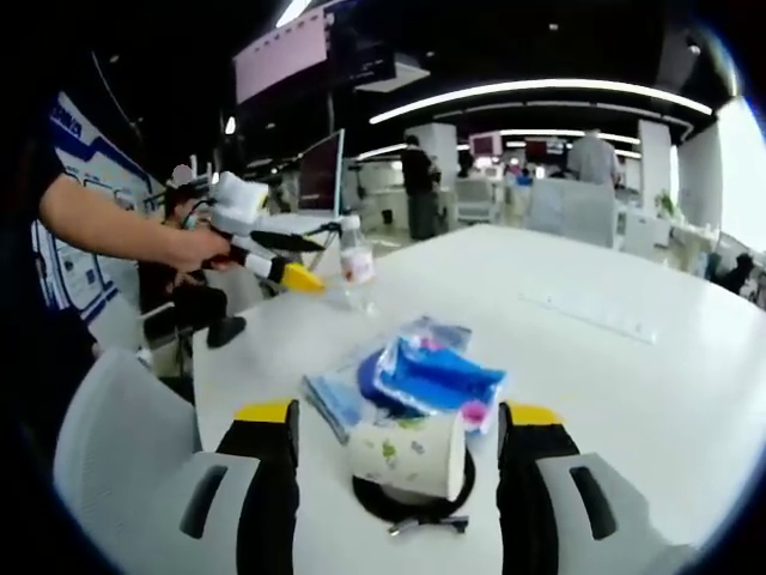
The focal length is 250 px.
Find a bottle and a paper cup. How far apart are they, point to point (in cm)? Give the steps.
Bottle: at (357, 266), depth ≈ 43.8 cm
Paper cup: at (415, 455), depth ≈ 14.3 cm
Difference across the image ≈ 17.2 cm
Depth difference = 43.8 − 14.3 = 29.5 cm
Total distance = √(difference across the image² + depth difference²) = √(17.2² + 29.5²) = 34.1 cm
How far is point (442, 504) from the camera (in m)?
0.149
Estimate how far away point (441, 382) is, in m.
0.257
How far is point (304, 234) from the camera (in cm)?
57.9
